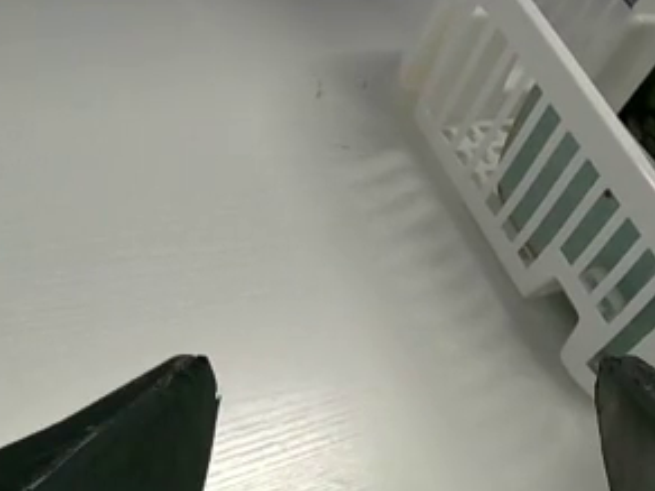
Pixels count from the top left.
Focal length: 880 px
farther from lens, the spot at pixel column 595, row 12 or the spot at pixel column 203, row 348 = the spot at pixel column 595, row 12
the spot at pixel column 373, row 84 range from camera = 26.4 inches
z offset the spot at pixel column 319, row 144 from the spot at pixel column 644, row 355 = 4.2 inches
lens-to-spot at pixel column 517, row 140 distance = 21.3 inches
